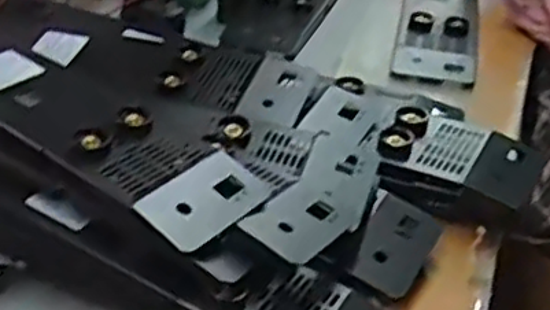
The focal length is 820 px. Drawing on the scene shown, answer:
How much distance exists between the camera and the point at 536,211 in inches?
41.48

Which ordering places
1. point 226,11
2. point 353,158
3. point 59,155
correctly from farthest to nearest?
point 226,11 → point 353,158 → point 59,155

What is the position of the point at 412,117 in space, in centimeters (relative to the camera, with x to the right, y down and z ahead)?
(12.7, -3.5, 78.0)

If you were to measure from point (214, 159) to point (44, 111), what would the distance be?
153 mm

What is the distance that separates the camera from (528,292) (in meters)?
1.15

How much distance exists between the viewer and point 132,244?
1.857 ft

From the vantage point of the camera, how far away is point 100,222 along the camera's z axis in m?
0.58

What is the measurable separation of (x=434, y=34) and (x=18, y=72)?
0.55 m

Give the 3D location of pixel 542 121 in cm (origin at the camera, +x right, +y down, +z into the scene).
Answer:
(34.8, -4.3, 110.5)

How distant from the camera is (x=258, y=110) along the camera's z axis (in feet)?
2.41

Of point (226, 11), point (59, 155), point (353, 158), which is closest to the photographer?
point (59, 155)

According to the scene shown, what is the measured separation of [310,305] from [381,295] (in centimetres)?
7.9

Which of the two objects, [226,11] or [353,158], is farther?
[226,11]

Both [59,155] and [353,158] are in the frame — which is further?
[353,158]

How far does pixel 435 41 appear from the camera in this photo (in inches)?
40.21

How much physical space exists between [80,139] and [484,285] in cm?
34.5

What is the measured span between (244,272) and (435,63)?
19.49 inches

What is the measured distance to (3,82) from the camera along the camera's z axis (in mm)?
669

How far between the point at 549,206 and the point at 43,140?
0.69m

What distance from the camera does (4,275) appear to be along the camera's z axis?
0.62 meters

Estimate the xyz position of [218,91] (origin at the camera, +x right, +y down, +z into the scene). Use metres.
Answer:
(-0.054, -0.060, 0.785)

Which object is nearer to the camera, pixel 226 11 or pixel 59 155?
pixel 59 155

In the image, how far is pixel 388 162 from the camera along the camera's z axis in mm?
730
